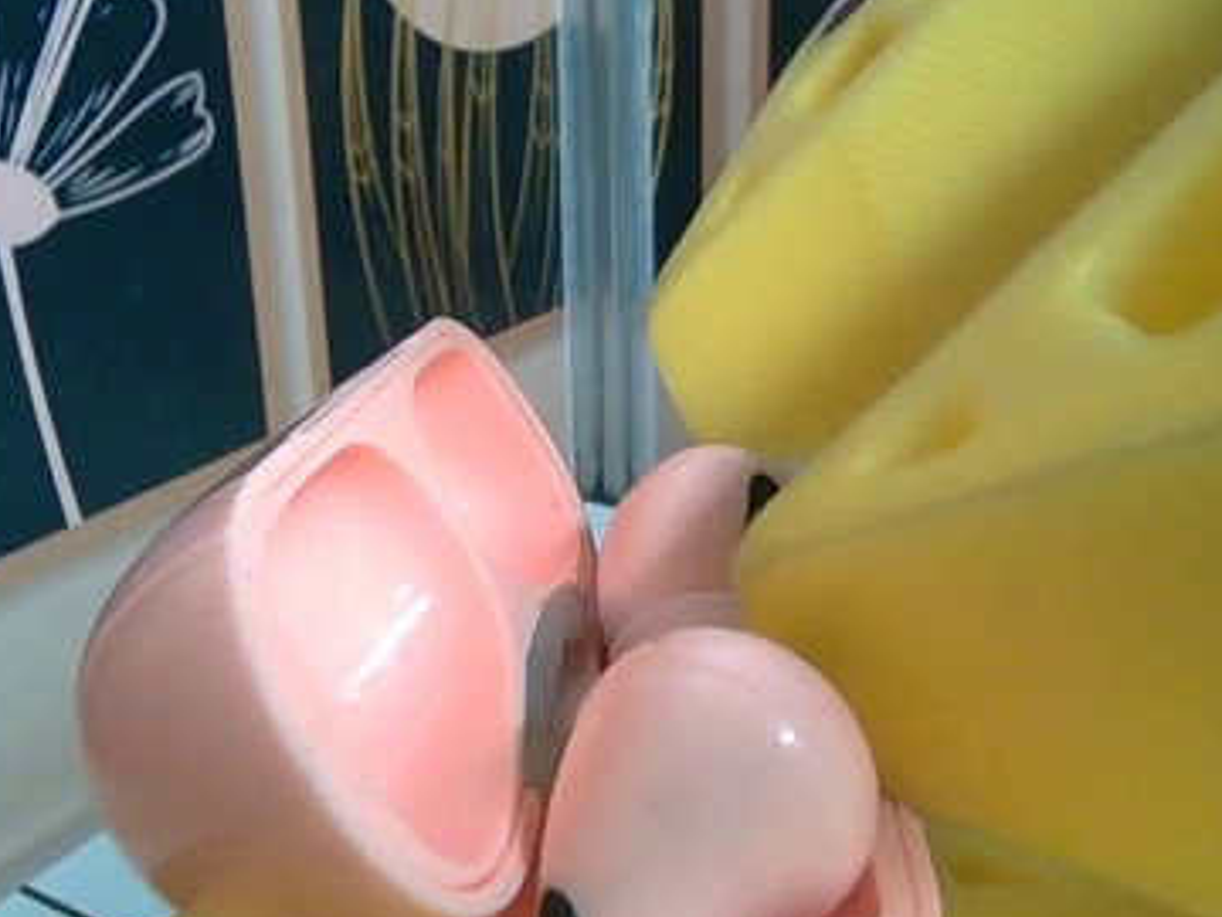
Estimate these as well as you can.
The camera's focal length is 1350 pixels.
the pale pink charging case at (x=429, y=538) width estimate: 0.9 inches
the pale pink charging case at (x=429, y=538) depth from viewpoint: 3.0 inches
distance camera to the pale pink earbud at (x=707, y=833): 2.3 inches
